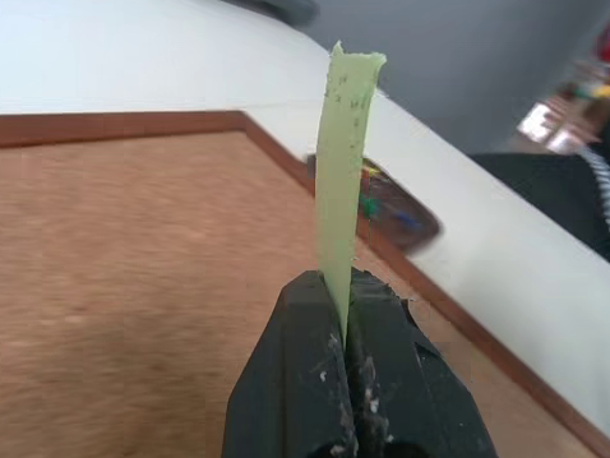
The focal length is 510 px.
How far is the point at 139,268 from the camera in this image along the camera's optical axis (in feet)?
0.574

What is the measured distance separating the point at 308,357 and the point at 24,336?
104 mm

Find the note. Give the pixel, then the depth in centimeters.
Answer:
[345, 177], 7.6 centimeters

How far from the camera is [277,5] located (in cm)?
67.4

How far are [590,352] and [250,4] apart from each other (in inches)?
21.57

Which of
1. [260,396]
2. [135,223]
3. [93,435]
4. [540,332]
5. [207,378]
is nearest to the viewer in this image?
[260,396]

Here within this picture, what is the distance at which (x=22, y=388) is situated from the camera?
0.399ft

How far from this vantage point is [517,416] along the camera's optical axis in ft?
0.774

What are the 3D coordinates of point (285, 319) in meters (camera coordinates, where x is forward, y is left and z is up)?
(0.071, 0.003, -0.013)

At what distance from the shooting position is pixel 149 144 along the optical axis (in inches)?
9.42

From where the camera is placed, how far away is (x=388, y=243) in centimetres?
28.7

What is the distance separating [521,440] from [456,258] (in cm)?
15.7

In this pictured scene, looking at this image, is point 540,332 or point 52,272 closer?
point 52,272

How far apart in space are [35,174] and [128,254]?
4.9 cm

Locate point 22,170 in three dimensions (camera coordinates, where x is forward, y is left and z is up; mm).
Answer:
(182, 105, 22)

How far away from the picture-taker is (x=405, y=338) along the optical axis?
6.9cm

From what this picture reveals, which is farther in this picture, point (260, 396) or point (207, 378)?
point (207, 378)

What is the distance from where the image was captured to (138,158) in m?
0.226
